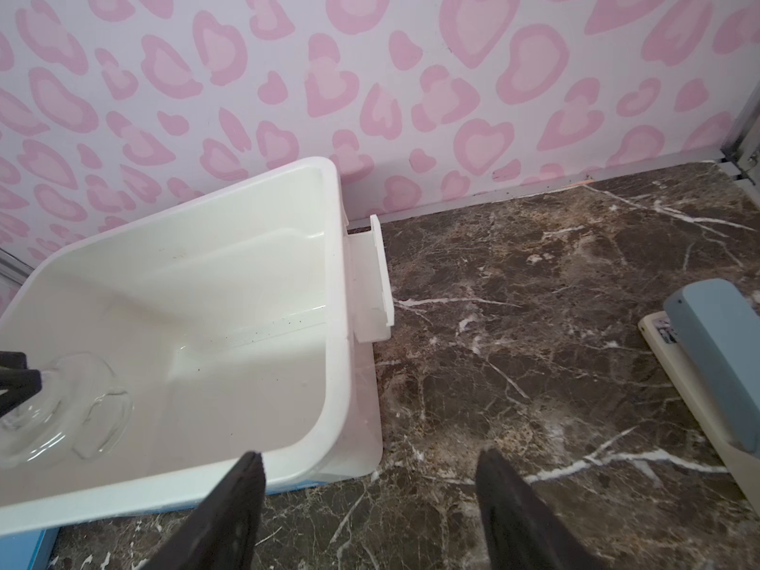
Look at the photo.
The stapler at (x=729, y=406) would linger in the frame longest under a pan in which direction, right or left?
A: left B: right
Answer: B
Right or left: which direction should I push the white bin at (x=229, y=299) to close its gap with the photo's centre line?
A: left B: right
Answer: B
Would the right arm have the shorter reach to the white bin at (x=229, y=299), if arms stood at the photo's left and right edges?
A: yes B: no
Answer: B
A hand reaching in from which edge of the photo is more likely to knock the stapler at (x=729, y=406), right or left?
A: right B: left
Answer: A
